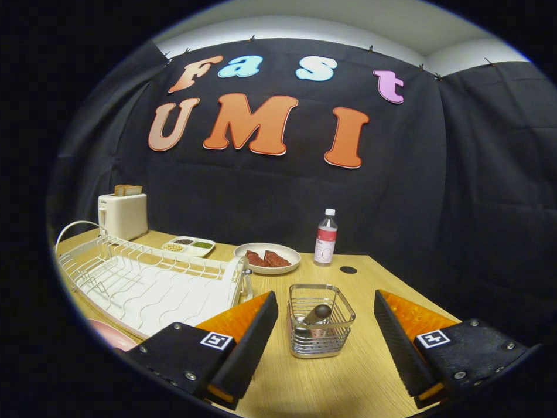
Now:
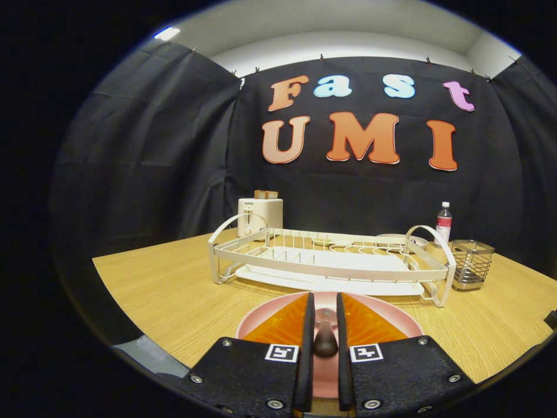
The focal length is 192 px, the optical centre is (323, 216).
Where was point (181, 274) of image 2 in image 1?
out of view
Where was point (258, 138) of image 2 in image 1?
[150, 122]
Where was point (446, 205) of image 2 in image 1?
[330, 213]
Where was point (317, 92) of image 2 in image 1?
[221, 72]
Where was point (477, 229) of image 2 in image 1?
[377, 243]
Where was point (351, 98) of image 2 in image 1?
[254, 78]
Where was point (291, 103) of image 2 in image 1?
[191, 84]
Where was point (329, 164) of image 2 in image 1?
[205, 153]
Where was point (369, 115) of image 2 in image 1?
[264, 97]
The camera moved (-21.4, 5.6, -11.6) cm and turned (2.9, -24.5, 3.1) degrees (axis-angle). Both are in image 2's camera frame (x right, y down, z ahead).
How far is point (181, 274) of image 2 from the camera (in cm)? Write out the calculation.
Match in image 1: out of view, so can't triangulate
Depth by eye ≈ 30.4 cm
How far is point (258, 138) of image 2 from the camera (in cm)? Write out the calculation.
Match in image 1: (150, 122)
Lens distortion: too large to triangulate
Depth by eye ≈ 97.0 cm
